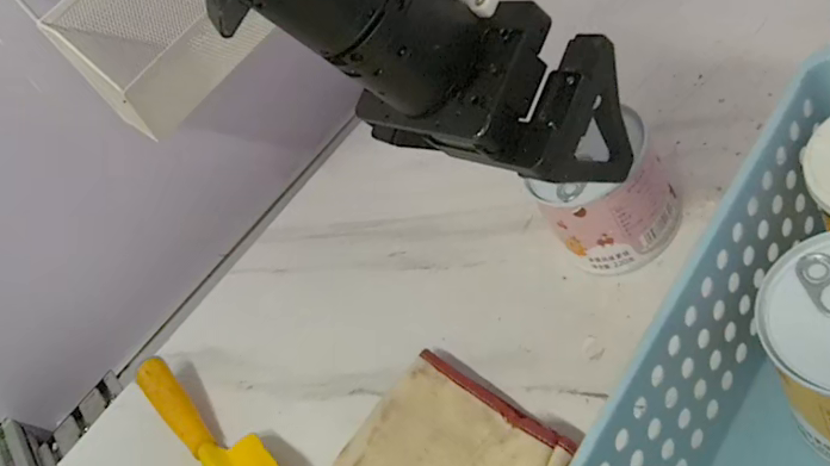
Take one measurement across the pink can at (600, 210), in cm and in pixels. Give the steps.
Actual span ≈ 6.8 cm
Edge pixels: (560, 240), (662, 165)
Span in the image = √((662 − 560)² + (240 − 165)²) = 127 px
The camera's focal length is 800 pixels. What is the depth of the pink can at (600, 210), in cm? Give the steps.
Depth = focal length × actual span / span in the image = 800 × 6.8 / 127 = 42.8 cm
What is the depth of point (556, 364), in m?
0.454
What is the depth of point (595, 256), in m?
0.466
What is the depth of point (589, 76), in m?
0.352
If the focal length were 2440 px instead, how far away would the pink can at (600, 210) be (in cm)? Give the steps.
Depth = focal length × actual span / span in the image = 2440 × 6.8 / 127 = 130.6 cm
